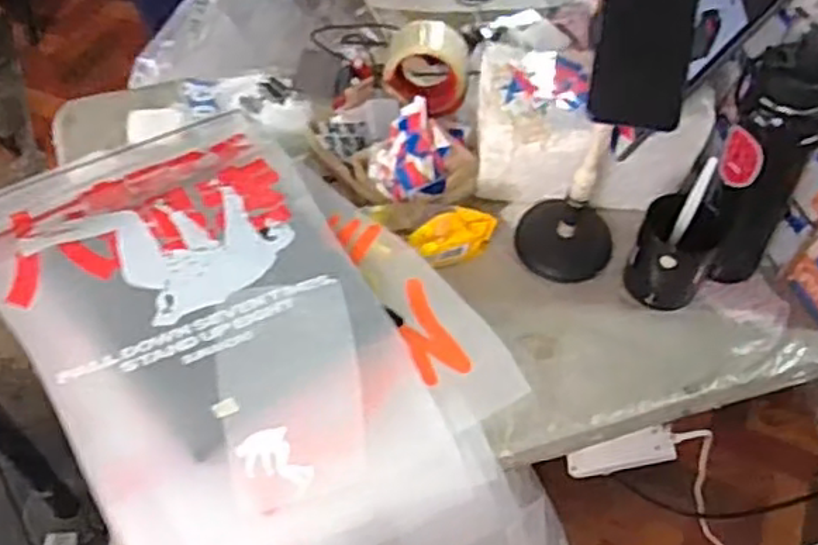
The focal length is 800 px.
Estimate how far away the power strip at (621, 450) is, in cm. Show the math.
Edges: (566, 465), (677, 441)
Physical size ≈ 12.7 cm
Size in the image = sqrt((677 - 566)^2 + (465 - 441)^2) = 114 px
Depth = focal length * physical size / size in the image = 800 * 12.7 / 114 = 89.1 cm
